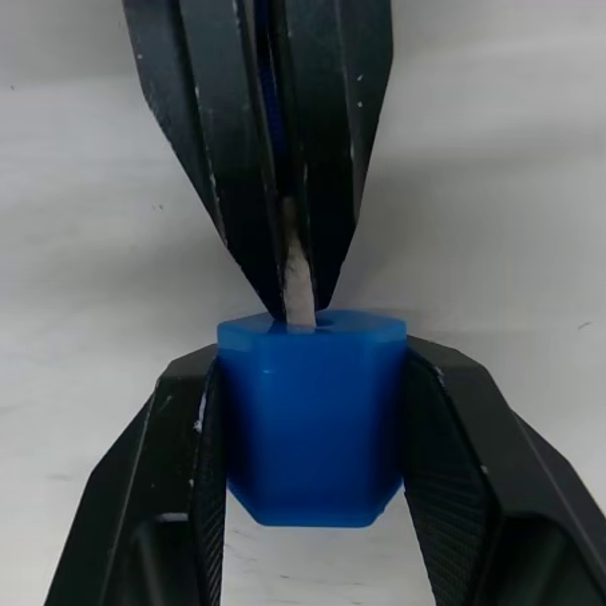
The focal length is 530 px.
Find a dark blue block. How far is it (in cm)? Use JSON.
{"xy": [311, 414], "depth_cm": 7.6}
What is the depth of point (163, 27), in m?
0.065
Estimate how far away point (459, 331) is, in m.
0.100
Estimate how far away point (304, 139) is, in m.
0.069
